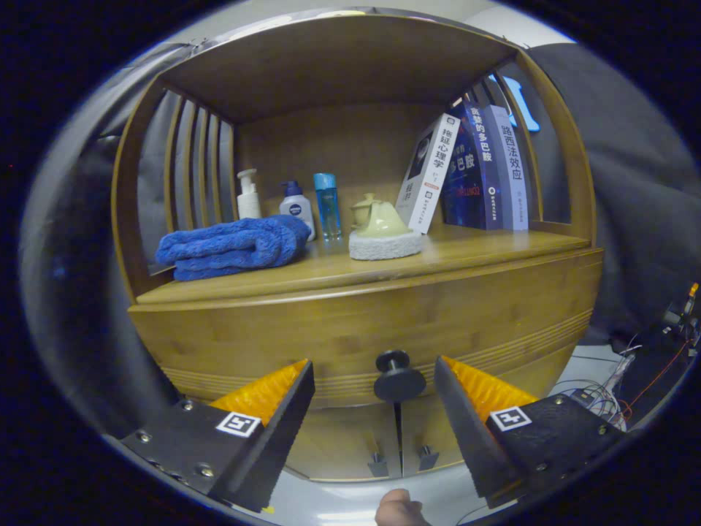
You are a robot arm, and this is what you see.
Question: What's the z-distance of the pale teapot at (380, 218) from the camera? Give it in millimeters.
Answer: 234

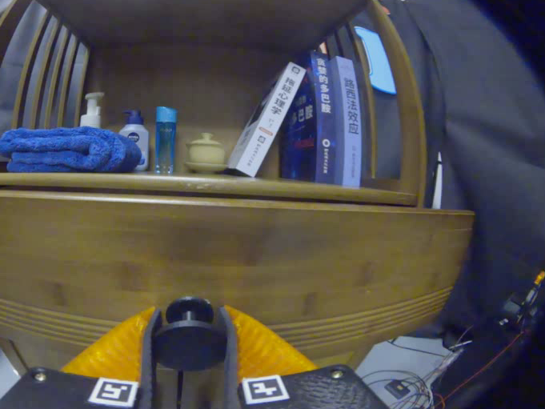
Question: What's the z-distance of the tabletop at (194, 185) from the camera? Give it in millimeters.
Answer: 216

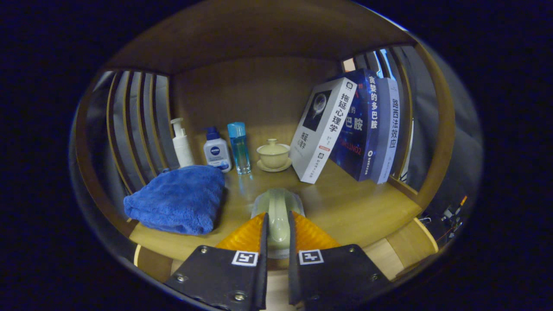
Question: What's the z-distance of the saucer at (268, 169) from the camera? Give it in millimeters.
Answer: 330

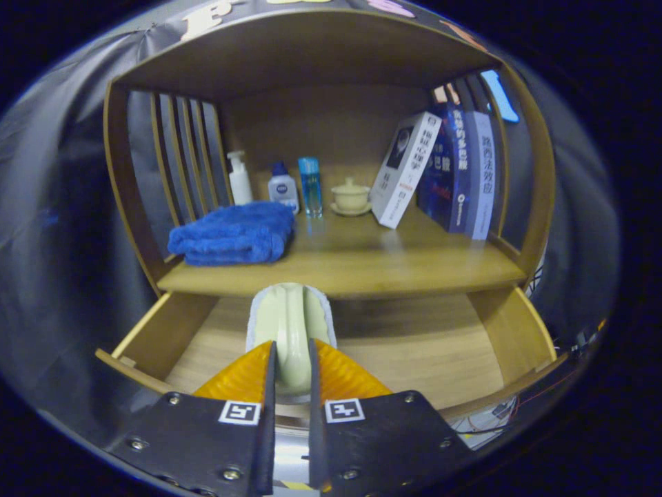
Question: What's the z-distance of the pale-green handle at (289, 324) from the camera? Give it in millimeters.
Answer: 138

